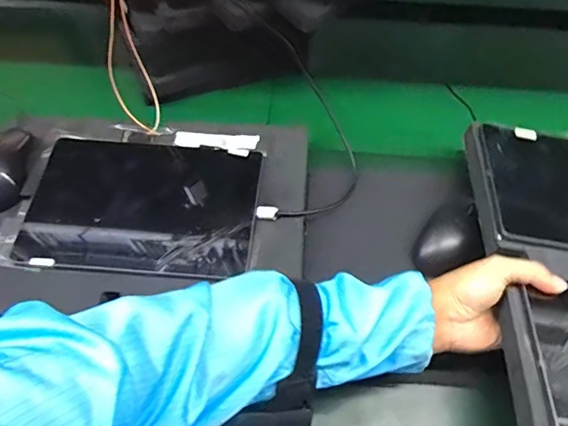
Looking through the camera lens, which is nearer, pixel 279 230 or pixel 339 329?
pixel 339 329

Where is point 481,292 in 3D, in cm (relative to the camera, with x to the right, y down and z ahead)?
(17.7, 7.1, 43.1)

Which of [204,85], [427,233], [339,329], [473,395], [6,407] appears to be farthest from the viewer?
[204,85]

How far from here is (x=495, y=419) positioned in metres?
0.459

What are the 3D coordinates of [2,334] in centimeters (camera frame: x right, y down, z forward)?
(-16.7, 7.2, 29.7)

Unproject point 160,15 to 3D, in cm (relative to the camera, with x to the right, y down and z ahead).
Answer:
(-14.8, -23.6, 59.1)

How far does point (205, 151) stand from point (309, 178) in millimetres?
128

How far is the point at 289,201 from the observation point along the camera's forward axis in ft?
1.831

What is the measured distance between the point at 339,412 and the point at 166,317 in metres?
0.221

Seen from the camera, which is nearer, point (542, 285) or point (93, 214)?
point (542, 285)

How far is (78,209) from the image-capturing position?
0.550 meters

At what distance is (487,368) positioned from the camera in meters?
0.479

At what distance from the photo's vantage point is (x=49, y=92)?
2.180 ft

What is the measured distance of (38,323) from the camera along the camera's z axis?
12.02 inches

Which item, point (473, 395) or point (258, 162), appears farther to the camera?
point (258, 162)

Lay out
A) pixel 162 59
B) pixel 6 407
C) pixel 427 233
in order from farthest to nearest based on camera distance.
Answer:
pixel 162 59 → pixel 427 233 → pixel 6 407

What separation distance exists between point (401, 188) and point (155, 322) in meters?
0.376

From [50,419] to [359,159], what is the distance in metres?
0.455

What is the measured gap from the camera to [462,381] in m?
0.482

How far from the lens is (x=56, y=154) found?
1.910 ft

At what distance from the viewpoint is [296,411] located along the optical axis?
43.2 centimetres

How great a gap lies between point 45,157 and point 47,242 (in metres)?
0.112

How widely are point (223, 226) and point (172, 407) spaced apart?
23.1 centimetres
